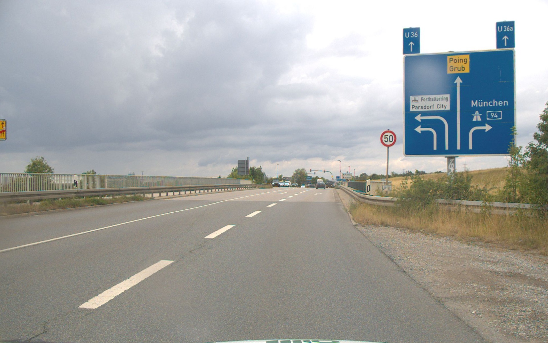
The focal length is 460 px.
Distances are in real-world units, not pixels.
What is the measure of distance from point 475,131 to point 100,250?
12767 mm

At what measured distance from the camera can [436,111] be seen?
16299 millimetres

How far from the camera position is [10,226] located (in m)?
12.9

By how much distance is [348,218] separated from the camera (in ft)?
54.8

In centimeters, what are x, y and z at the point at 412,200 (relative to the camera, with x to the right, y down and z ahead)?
(404, 92, 1390)

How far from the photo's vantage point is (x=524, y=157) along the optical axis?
10956 millimetres

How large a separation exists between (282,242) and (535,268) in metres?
5.13

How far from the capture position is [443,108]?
16.2 m

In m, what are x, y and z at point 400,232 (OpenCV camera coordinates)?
(3.18, 1.59, 11.97)

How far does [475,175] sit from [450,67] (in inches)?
165

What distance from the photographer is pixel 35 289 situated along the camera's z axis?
591 centimetres

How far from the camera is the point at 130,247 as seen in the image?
9211 millimetres

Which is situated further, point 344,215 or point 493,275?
point 344,215

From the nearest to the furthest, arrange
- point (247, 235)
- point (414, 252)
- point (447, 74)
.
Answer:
point (414, 252), point (247, 235), point (447, 74)

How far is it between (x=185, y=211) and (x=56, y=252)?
403 inches

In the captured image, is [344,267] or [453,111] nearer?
[344,267]

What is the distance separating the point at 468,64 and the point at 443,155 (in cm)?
313

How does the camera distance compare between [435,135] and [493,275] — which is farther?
[435,135]

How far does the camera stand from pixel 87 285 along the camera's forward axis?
6.16 metres

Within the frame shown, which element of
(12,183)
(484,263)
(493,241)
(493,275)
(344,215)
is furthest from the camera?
(12,183)

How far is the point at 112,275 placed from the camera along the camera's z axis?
6.78 metres

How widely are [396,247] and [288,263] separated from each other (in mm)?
3409

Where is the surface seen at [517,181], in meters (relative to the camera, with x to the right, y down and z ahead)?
(6.05, 0.32, 11.67)
